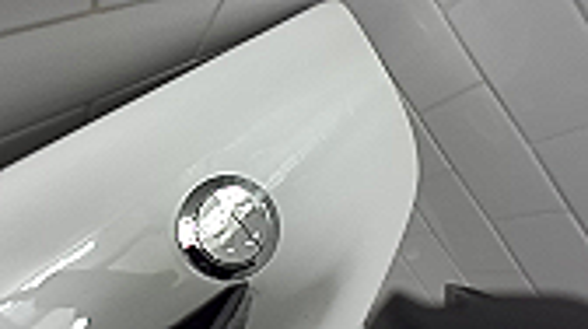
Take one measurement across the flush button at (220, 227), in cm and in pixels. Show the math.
Real size ≈ 6.0 cm
Opposite edges: (176, 227), (278, 227)
Size in the image = 278 - 176 = 102 px
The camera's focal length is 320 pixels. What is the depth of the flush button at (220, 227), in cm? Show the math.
Depth = focal length · real size / size in the image = 320 · 6.0 / 102 = 18.8 cm
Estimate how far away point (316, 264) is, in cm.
20.2
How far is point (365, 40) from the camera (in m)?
0.302
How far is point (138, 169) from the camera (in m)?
0.169
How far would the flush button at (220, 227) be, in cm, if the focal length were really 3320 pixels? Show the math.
Depth = focal length · real size / size in the image = 3320 · 6.0 / 102 = 195.3 cm
